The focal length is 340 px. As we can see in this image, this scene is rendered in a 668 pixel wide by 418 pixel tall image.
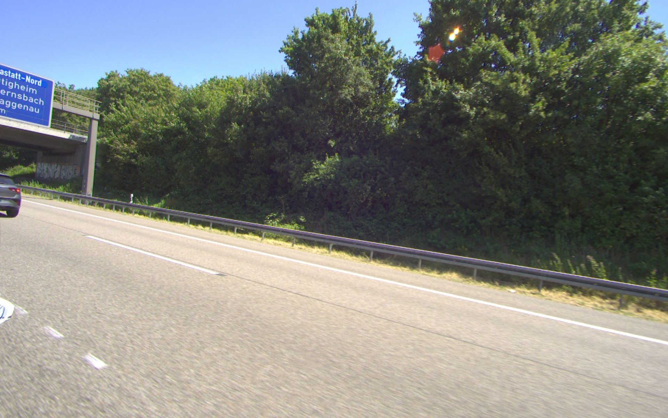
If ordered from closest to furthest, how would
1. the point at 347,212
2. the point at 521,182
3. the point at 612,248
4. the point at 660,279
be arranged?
the point at 660,279 < the point at 612,248 < the point at 521,182 < the point at 347,212

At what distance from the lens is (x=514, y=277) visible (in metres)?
13.0

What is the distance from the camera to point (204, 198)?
86.2 ft

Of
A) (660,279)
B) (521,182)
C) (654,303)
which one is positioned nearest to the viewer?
(654,303)

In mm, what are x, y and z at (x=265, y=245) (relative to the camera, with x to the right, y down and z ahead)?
(-3032, 1143, 14948)

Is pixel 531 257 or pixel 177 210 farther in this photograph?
pixel 177 210

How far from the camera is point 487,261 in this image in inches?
552

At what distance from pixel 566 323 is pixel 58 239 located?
12581 mm

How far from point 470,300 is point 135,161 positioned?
29.2 metres

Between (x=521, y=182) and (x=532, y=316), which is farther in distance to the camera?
(x=521, y=182)

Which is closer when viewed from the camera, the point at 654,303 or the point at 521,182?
the point at 654,303

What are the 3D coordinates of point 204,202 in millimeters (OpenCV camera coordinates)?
(-9344, -1084, 24495)

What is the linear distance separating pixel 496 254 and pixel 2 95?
32555 millimetres

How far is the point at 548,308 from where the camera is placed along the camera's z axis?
8.69 metres

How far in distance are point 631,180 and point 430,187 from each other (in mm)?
7615

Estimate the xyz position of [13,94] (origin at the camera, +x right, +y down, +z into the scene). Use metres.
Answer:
(-22.53, -8.32, 24.01)

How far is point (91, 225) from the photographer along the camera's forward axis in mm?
13756

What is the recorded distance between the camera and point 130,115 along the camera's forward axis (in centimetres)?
3331

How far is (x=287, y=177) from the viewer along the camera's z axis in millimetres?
22220

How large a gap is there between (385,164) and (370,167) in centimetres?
90

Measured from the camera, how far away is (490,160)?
1580 centimetres

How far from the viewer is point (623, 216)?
1323 centimetres

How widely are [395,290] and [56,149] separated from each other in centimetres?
4869
